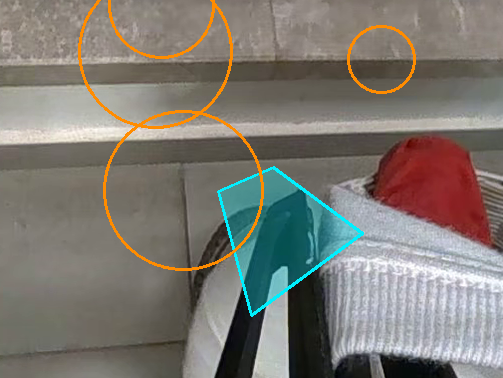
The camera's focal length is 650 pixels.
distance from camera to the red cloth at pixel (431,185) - 0.498m
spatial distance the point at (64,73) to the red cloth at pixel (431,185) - 0.364m
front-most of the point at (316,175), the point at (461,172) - the point at (461,172)
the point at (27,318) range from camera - 0.783m
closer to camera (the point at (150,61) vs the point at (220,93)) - the point at (150,61)
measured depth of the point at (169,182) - 0.874m
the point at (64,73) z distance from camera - 0.635m
